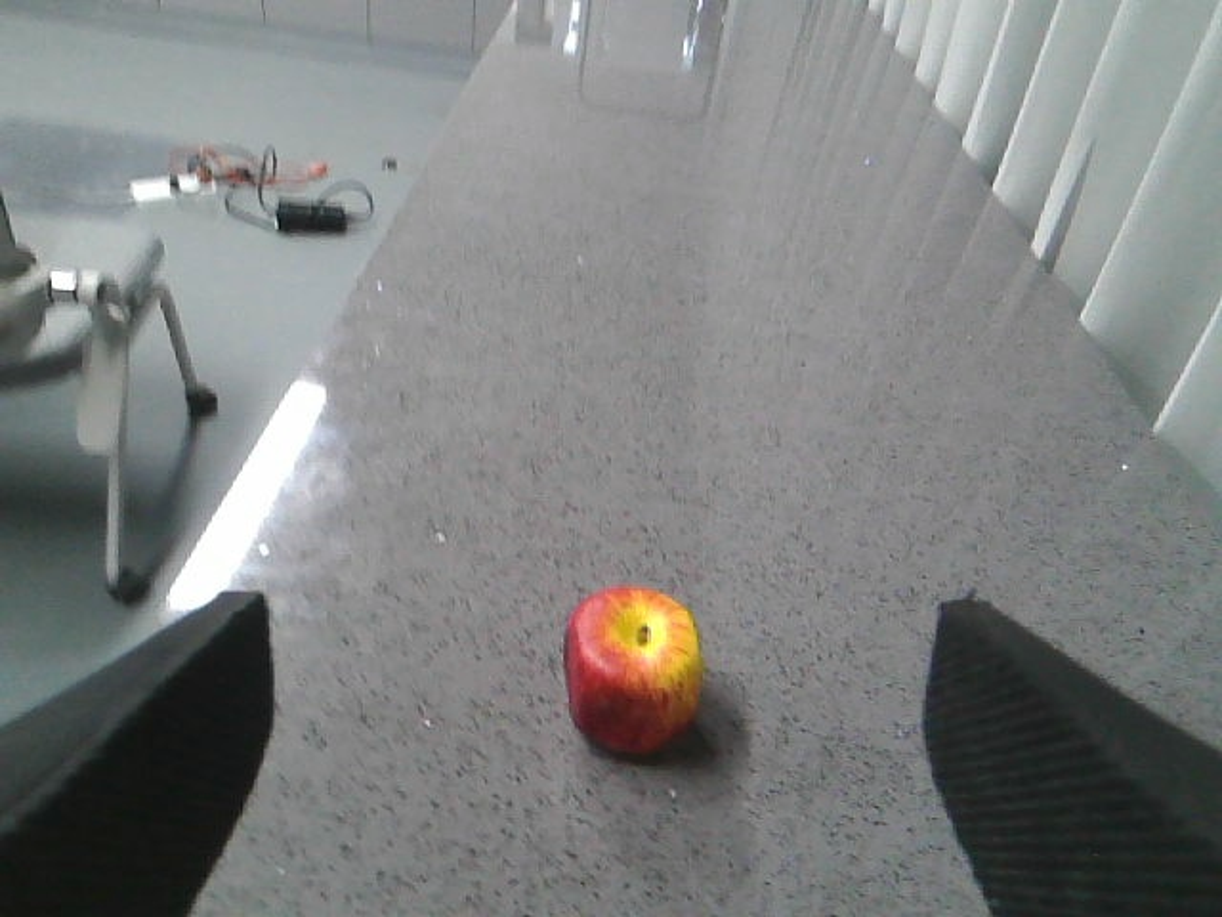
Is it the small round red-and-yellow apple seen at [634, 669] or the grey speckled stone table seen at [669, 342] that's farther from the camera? the grey speckled stone table
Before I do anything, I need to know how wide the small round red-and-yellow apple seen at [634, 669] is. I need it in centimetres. 6.4 centimetres
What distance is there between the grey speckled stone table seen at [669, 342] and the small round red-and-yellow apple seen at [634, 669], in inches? 15.8 inches
